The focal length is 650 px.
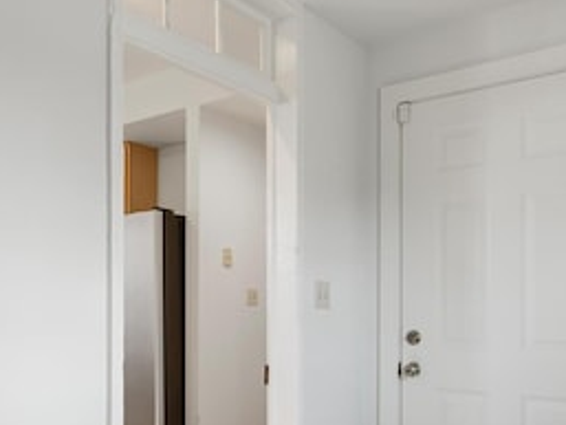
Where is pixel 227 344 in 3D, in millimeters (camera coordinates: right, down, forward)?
(-389, 945, 4488)

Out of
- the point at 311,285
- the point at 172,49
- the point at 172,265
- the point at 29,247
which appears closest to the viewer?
the point at 29,247

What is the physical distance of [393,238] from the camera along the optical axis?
3.03m

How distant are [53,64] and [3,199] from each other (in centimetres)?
40

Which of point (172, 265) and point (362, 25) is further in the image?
point (172, 265)

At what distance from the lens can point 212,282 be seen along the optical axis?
4433mm

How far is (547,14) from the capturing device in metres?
2.76

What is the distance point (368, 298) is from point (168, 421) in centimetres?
191

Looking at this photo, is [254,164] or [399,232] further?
[254,164]

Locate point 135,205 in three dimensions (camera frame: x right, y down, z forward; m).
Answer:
(-1.10, -0.02, 4.88)

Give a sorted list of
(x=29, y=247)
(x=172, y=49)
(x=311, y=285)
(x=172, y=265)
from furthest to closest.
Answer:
(x=172, y=265) → (x=311, y=285) → (x=172, y=49) → (x=29, y=247)

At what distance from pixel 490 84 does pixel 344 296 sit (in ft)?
3.55

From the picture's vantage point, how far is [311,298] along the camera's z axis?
272cm

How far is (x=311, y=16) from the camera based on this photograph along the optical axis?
9.53 ft

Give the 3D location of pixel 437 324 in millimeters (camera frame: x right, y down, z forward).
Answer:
(682, 510, 2859)

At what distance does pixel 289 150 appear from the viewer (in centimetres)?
276

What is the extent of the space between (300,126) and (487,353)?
123 centimetres

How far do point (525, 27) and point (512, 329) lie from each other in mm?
1236

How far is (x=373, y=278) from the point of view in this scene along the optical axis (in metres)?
3.07

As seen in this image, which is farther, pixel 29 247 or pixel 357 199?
pixel 357 199

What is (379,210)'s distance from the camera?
310 centimetres

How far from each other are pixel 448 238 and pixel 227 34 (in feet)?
4.16

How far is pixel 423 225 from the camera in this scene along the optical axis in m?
2.95
